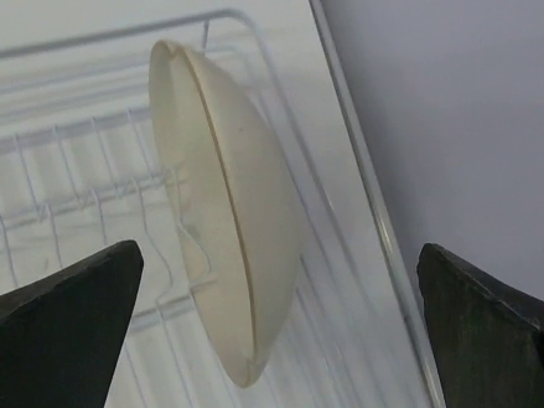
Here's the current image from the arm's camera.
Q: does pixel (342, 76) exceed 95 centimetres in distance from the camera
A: No.
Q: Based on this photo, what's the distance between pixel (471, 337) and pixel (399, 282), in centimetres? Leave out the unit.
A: 38.4
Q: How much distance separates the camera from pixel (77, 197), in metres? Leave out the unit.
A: 0.402
